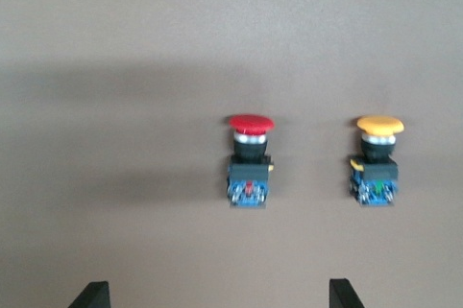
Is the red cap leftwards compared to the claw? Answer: nope
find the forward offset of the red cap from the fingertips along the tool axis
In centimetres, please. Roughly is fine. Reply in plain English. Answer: The forward distance from the fingertips along the approach axis to the red cap is 15 cm.
